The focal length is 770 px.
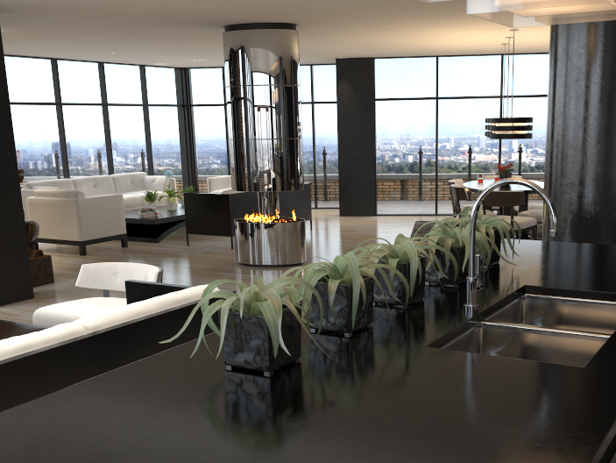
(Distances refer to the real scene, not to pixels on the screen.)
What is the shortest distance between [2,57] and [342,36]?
4.37 m

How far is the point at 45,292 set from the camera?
822 centimetres

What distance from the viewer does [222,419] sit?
1.58m

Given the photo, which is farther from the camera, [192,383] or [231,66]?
[231,66]

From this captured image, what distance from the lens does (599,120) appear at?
4.51m

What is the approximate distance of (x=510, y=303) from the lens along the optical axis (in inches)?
104

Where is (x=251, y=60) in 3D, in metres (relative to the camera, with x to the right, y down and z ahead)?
(-0.62, -1.88, 8.96)

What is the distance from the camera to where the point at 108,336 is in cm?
361

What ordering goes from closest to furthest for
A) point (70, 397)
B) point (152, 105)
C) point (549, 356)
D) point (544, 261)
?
1. point (70, 397)
2. point (549, 356)
3. point (544, 261)
4. point (152, 105)

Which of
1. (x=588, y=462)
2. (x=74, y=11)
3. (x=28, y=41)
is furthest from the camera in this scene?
(x=28, y=41)

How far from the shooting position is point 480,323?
2404 millimetres

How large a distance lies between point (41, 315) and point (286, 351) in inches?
163

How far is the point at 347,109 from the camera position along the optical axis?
45.6ft

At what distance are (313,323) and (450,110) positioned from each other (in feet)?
39.1

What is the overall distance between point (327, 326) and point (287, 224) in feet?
22.9

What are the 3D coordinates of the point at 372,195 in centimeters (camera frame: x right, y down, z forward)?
(117, -63, 1402)

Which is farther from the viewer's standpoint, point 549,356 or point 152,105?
point 152,105

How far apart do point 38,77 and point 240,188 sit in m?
5.38

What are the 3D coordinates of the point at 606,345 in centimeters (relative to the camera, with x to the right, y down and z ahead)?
(79, 30, 199)

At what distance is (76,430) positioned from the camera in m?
1.55

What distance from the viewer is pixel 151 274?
5.66 metres

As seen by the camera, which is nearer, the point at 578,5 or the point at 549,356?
the point at 549,356

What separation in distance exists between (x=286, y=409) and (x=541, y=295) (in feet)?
4.76
